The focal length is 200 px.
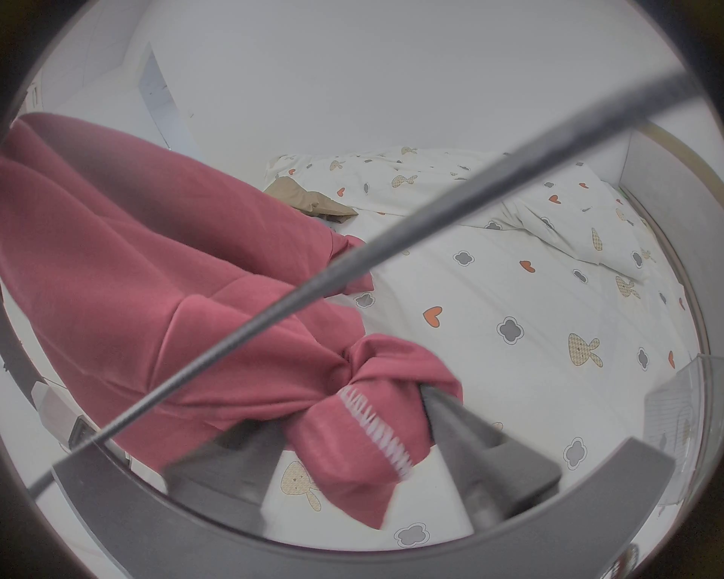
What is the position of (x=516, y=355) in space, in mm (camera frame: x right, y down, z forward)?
(250, 106, 255)

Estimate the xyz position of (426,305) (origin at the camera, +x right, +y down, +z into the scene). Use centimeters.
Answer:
(12.3, 3.1, 35.9)

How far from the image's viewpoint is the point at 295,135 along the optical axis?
97.3 centimetres

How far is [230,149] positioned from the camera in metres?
1.188

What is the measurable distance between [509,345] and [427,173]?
1.774ft

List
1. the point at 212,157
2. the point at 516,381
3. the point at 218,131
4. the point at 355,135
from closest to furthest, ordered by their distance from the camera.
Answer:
the point at 516,381
the point at 355,135
the point at 218,131
the point at 212,157

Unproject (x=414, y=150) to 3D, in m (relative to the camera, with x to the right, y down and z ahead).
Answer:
(0.250, -0.649, 0.779)

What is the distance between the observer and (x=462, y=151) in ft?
2.245

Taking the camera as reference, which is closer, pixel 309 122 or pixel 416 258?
pixel 416 258

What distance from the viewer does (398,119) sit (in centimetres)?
73.9

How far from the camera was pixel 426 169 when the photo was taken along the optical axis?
0.612m

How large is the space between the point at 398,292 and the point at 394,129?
88.6 cm

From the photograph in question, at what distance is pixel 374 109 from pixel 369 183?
488mm

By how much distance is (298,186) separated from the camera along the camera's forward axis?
54.7 centimetres

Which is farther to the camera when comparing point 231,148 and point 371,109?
point 231,148

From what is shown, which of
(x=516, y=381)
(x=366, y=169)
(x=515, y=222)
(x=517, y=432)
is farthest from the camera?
(x=366, y=169)

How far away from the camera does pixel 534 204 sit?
14.67 inches

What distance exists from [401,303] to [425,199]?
343 mm

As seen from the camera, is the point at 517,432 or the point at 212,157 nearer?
the point at 517,432

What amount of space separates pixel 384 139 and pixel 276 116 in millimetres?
709

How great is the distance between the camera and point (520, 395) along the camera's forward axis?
0.218 m

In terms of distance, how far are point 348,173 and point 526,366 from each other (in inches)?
34.34

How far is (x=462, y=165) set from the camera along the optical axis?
0.614 meters
